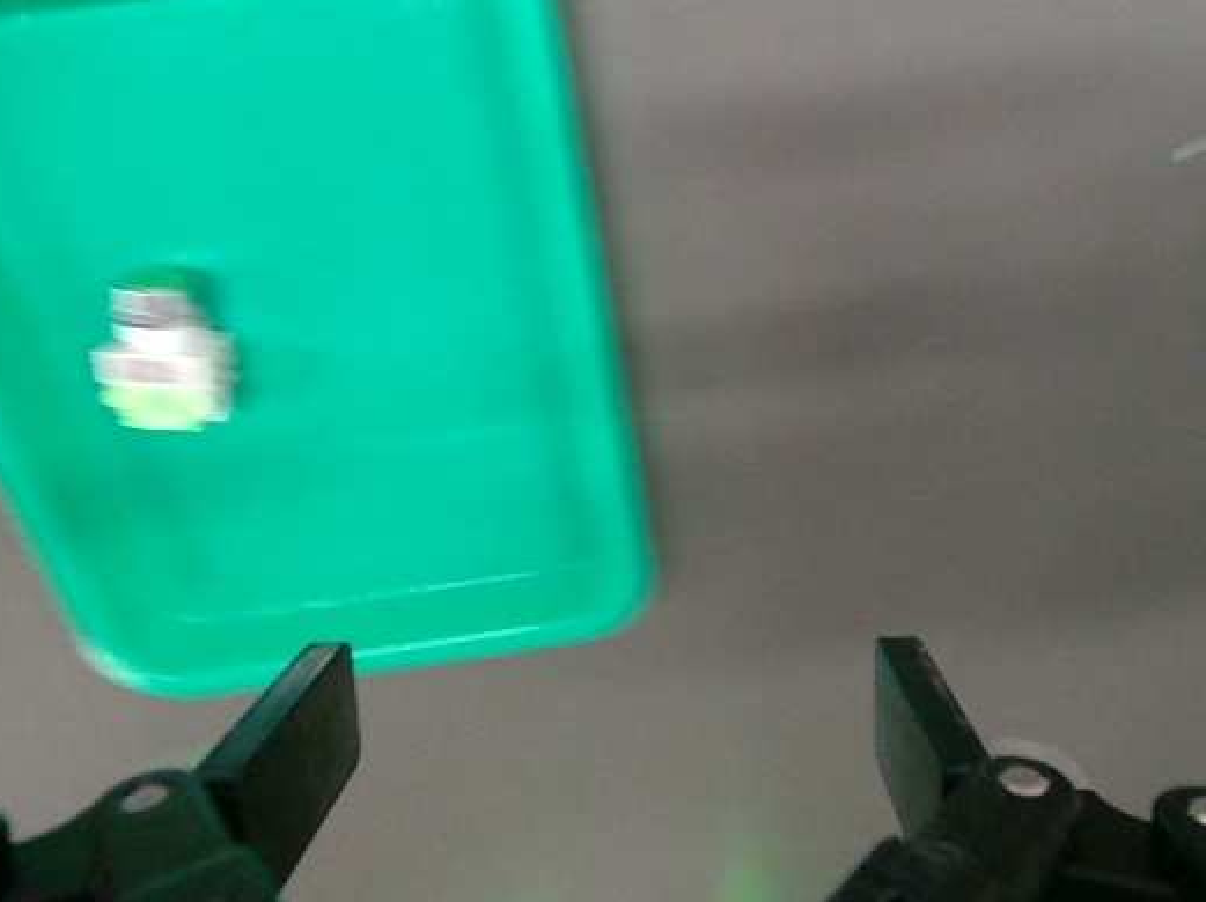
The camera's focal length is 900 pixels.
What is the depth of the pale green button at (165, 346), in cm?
38.7
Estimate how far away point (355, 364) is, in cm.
39.7
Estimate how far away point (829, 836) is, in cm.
55.3
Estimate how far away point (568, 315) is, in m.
0.37
